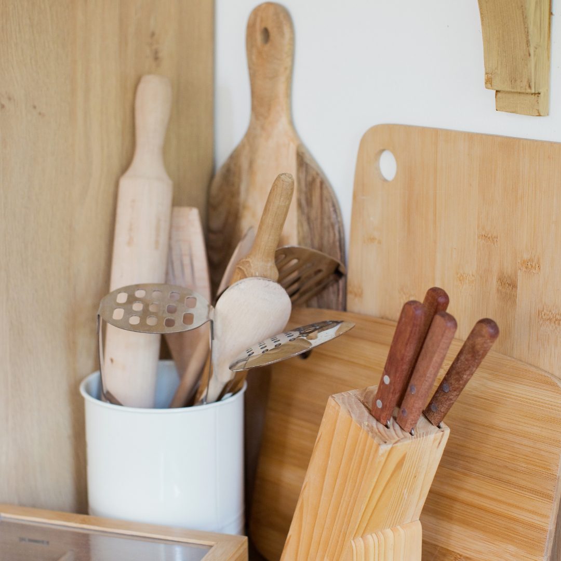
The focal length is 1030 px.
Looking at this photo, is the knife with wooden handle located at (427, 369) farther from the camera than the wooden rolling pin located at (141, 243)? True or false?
false
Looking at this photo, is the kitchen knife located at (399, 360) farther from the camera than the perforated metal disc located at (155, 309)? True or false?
false
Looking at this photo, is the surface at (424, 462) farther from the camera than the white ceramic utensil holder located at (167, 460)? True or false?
false
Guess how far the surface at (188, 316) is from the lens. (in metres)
about 0.852 m
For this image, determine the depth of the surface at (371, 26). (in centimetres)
about 92.3 cm
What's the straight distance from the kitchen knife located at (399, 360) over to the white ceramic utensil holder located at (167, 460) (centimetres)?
about 26.5 cm
